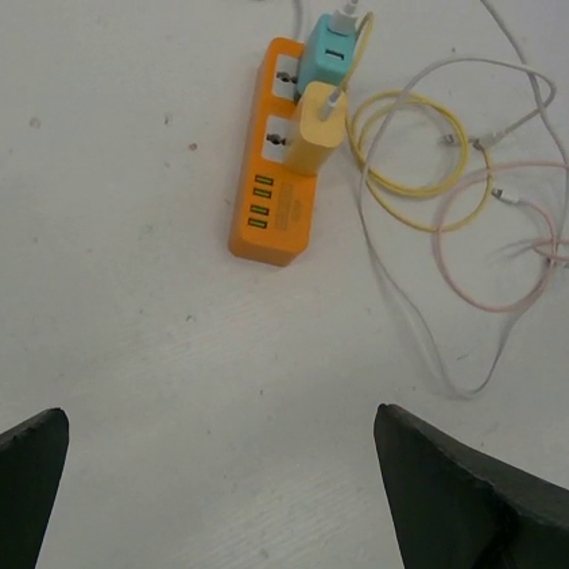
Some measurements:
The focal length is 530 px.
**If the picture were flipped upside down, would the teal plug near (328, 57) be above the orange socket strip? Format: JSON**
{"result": "no"}

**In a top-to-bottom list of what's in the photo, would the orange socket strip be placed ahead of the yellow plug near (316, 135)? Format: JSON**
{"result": "no"}

